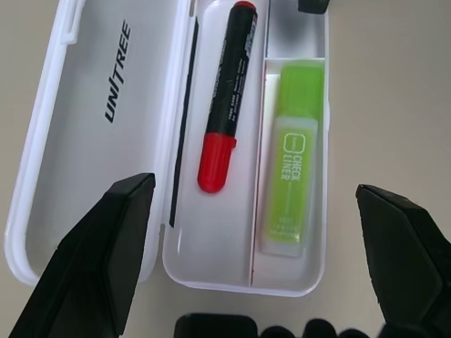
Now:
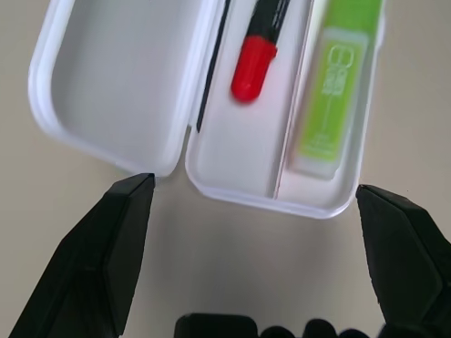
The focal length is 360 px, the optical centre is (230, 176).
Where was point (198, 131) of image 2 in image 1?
[172, 226]
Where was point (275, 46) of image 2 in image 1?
[234, 137]
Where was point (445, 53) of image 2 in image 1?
[387, 127]
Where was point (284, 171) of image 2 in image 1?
[256, 255]
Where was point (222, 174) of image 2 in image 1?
[199, 265]
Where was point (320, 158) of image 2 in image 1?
[287, 241]
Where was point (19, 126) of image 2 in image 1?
[1, 237]
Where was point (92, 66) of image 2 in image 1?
[63, 205]
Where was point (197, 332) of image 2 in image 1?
on the gripper
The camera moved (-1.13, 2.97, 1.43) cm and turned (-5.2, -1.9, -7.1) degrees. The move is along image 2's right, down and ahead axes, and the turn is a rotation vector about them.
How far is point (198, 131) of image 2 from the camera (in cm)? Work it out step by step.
Same point in image 1: (172, 226)
Lens distortion: small
With the camera's turn undone = (172, 226) rotated by (5.2, 1.9, 7.1) degrees = (181, 186)
Parallax in y = 186 − 131 = 55 px
Pixels from centre = 186 − 176 = 10 px
Depth = (focal length × move down − pixels from centre × move ahead) / parallax = (360 × 2.97 − 10 × 1.43) / 55 = (1069.2 − 14.3) / 55 = 1054.9 / 55 = 19.2 cm
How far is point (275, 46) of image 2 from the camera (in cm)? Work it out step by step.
Same point in image 1: (234, 137)
Lens distortion: small
With the camera's turn undone = (234, 137) rotated by (5.2, 1.9, 7.1) degrees = (253, 105)
Parallax in y = 105 − 46 = 59 px
Pixels from centre = 105 − 176 = -71 px
Depth = (focal length × move down − pixels from centre × move ahead) / parallax = (360 × 2.97 − (-71) × 1.43) / 59 = (1069.2 − (-101.53)) / 59 = 1170.73 / 59 = 19.8 cm
